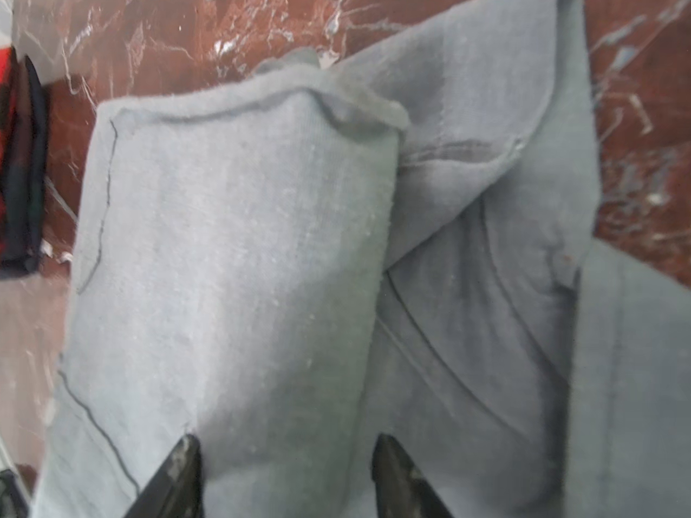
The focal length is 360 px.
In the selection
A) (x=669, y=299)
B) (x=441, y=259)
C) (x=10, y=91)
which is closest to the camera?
(x=669, y=299)

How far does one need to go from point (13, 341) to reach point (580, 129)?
1.790 feet

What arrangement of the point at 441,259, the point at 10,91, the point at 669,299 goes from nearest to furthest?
the point at 669,299, the point at 441,259, the point at 10,91

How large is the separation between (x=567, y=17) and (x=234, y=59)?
13.4cm

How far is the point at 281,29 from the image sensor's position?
0.15m

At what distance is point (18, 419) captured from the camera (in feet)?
1.17

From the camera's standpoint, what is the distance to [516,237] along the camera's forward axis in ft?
0.32

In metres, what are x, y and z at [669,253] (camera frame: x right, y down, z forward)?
(0.068, -0.002, 0.092)

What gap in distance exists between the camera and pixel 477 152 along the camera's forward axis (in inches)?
3.94

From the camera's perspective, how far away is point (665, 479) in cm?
8.5

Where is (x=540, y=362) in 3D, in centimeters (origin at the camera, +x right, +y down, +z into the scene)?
(4.4, 2.2, 9.6)

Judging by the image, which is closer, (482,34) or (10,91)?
(482,34)

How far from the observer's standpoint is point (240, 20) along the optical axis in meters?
0.17

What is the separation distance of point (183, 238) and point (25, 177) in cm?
32.6

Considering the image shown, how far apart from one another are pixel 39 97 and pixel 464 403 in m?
0.44

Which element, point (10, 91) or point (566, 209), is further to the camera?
point (10, 91)

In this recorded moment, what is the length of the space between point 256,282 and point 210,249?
0.02 metres

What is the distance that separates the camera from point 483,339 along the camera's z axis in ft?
0.34

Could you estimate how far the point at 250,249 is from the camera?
96mm

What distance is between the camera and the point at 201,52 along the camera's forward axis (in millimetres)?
183

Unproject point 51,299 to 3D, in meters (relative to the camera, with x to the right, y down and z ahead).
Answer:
(-0.280, 0.036, 0.306)

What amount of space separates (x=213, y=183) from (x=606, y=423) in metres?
0.11
